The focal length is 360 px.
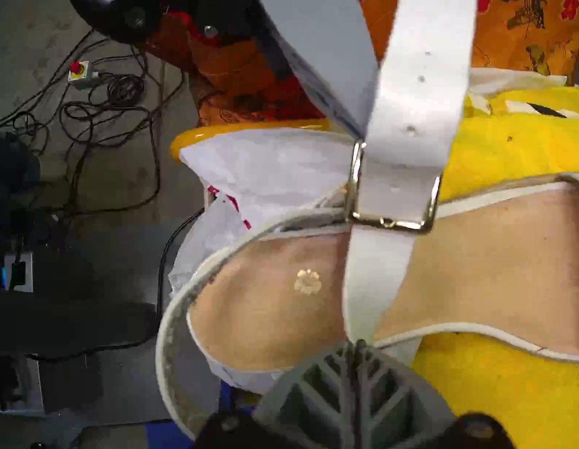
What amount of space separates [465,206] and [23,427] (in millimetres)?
1374

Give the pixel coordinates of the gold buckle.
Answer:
(388,189)

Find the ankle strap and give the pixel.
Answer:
(368, 285)

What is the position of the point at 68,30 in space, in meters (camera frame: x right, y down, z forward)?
(-0.902, -0.778, 1.388)

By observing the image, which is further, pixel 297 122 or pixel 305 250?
pixel 297 122

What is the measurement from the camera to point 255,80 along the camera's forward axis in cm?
23.9

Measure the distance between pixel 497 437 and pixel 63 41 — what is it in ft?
5.893

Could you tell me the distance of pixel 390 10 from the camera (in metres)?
0.230

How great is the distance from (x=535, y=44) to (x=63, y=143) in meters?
1.412

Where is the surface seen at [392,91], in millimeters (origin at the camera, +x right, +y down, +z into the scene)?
(27, -36, 93)

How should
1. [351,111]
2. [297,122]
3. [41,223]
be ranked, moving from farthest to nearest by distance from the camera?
1. [41,223]
2. [297,122]
3. [351,111]

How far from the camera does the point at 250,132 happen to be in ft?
0.701

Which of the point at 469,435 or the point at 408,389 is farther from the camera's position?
the point at 408,389

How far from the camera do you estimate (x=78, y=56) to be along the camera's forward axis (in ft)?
4.426

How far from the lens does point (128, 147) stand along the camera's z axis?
1233 mm

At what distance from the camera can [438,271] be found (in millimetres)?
151

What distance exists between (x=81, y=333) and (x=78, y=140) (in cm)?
82.8

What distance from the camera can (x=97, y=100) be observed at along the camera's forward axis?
1.293 meters

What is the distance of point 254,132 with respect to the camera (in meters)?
0.214
